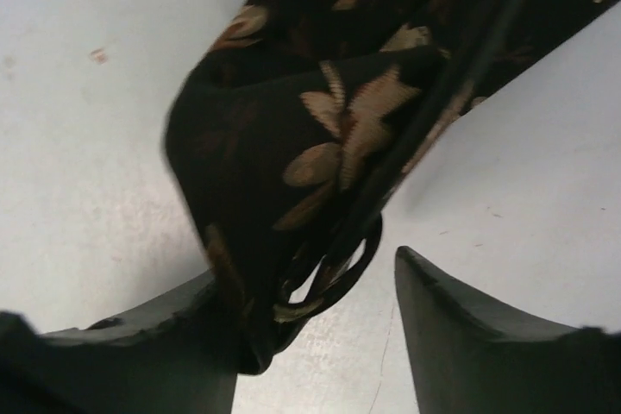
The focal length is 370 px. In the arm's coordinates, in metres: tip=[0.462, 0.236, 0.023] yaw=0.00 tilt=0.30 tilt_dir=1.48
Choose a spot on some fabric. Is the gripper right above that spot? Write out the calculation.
Fabric: pixel (309, 84)
Where the gripper would land: (321, 231)
Gap right in the image ≈ -0.002 m
Gap up in the image ≈ 0.074 m
Image right, in the arm's axes = (cos(yaw), sin(yaw)) = (cos(0.00), sin(0.00)) = (1.000, 0.000)
Image up, in the arm's axes = (-sin(yaw), cos(yaw)) = (0.000, 1.000)
Move = gap right · image right + gap up · image up = -0.002 · (1.000, 0.000) + 0.074 · (0.000, 1.000) = (-0.002, 0.074) m
New position = tip + move = (0.462, 0.236) + (-0.002, 0.074) = (0.460, 0.310) m
Length of the move = √((-0.002)² + 0.074²) = 0.074 m
Lined up (within 0.02 m)? 0.074 ≥ 0.02, so no
